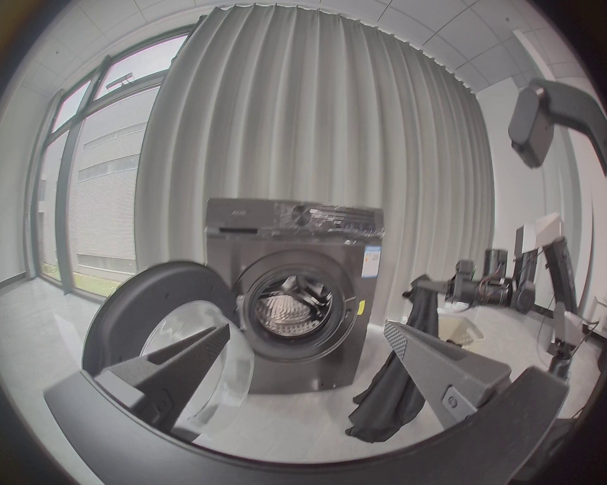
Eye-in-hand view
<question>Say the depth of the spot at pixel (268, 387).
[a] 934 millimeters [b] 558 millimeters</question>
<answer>[b]</answer>
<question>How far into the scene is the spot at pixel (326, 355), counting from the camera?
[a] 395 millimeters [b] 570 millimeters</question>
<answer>[b]</answer>
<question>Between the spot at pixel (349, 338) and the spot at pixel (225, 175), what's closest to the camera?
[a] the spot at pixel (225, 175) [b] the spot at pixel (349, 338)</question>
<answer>[b]</answer>
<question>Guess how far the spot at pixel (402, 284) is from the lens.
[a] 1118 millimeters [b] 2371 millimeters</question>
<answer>[a]</answer>
